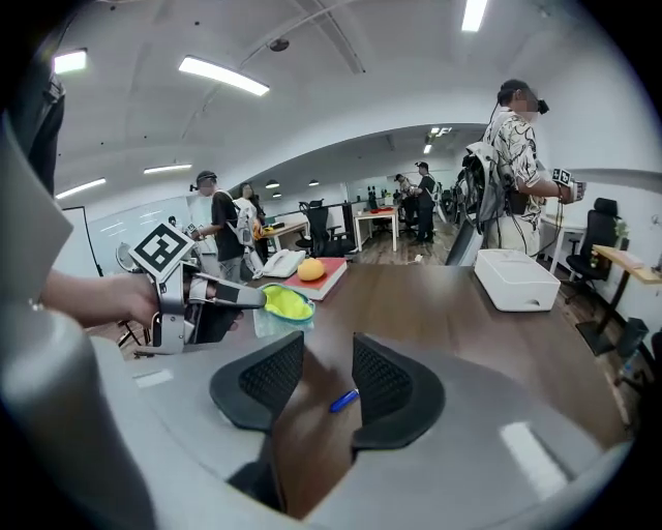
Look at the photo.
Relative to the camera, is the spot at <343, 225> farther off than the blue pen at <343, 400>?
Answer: yes
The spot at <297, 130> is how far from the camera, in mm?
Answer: The spot at <297, 130> sits about 2565 mm away.
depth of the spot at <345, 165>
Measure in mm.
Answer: About 4872 mm.
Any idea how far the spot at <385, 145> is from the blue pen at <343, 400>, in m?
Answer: Estimated: 6.042 m.
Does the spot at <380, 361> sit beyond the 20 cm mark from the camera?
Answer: no
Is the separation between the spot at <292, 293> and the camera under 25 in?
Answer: yes
